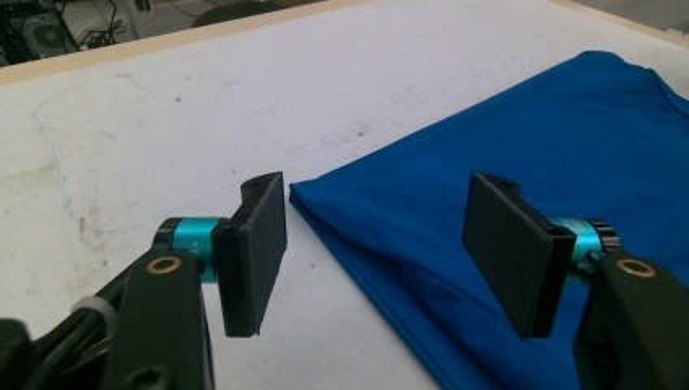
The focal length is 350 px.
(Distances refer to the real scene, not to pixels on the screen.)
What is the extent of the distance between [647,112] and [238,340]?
357mm

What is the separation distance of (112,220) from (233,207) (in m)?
0.07

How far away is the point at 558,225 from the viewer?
0.08 meters

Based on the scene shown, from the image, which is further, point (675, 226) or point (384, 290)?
point (675, 226)

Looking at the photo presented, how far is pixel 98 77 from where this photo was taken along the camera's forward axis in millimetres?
301

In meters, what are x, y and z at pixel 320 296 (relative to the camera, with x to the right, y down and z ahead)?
(-0.012, 0.050, 0.174)

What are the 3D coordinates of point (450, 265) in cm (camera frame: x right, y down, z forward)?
(5.5, 3.7, 18.3)

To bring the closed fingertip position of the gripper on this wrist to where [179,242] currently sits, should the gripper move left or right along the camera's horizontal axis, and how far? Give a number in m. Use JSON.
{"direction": "left", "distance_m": 0.047}

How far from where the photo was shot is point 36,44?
48.72 inches

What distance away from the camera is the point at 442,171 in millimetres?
233

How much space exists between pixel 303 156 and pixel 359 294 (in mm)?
108

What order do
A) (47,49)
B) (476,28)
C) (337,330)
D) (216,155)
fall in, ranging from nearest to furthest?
(337,330) < (216,155) < (476,28) < (47,49)

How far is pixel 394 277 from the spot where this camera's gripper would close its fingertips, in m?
0.08

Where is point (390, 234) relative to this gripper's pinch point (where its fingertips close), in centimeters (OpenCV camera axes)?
(1.5, 2.0, 8.0)

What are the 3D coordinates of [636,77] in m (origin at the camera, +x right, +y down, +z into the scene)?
(0.262, -0.106, 0.314)

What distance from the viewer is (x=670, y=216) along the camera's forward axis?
0.726 feet

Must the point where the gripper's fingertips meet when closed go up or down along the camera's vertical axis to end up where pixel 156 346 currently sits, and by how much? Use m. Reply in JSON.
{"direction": "down", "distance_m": 0.020}

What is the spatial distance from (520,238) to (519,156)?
0.618ft

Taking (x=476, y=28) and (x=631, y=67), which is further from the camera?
(x=476, y=28)

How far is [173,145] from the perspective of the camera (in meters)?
0.24

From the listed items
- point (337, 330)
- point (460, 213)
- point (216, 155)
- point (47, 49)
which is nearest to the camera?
point (337, 330)

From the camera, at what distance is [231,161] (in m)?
0.24

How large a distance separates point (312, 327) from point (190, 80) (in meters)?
0.24

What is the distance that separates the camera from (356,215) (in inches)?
7.79

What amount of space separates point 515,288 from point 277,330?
0.11 m

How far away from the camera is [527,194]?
227 mm

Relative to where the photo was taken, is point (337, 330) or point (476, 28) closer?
point (337, 330)
